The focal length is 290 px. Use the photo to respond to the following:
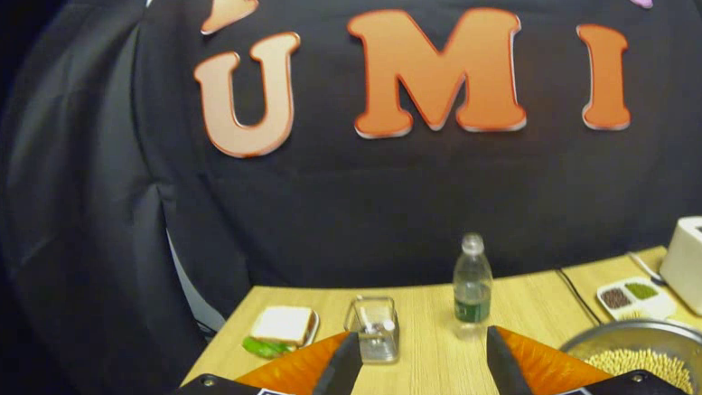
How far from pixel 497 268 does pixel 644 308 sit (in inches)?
15.10

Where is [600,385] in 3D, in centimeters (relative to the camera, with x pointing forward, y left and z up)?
(4.6, -7.3, -7.2)

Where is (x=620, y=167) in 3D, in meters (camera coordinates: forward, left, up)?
(0.439, -0.598, 0.080)

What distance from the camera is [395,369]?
0.353 meters

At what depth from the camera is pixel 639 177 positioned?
420 millimetres

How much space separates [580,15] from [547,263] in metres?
0.699

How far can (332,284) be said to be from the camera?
728mm

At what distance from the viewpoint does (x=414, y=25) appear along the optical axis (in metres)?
0.457

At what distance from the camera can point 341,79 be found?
525 millimetres

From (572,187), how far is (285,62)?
69.8 centimetres

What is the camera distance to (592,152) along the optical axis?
45.9 cm

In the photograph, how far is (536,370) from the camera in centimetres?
7.7

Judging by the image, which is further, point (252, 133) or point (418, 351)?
point (252, 133)

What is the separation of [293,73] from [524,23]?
48.6 cm

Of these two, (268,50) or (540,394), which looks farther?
(268,50)

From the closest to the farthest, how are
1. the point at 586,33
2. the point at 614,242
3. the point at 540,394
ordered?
the point at 540,394
the point at 586,33
the point at 614,242

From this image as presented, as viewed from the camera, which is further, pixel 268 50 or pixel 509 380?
pixel 268 50

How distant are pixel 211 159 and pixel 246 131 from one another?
0.126 metres

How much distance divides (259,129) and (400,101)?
314mm

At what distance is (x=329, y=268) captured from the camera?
70.7 cm

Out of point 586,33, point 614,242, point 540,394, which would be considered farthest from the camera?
point 614,242

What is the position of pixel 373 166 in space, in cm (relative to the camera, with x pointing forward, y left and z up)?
(57.4, -4.4, 7.0)

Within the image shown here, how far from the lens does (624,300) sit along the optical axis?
1.013ft
